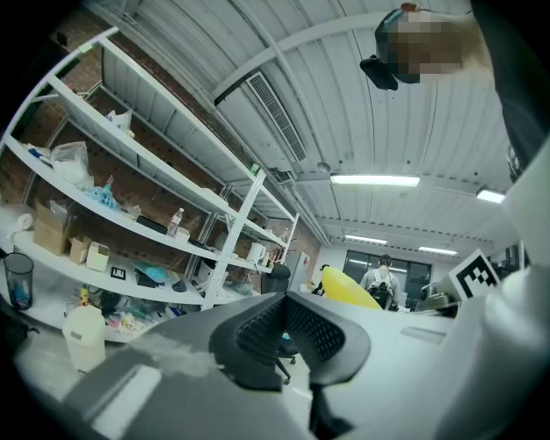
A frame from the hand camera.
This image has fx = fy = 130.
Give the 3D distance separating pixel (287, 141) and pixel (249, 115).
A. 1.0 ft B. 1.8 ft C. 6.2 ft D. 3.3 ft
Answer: B
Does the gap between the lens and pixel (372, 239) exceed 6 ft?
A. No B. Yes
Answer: B
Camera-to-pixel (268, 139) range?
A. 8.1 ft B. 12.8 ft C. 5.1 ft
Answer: C
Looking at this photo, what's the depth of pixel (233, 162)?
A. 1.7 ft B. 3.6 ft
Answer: B
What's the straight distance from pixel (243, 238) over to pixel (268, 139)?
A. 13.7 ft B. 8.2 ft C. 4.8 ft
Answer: C
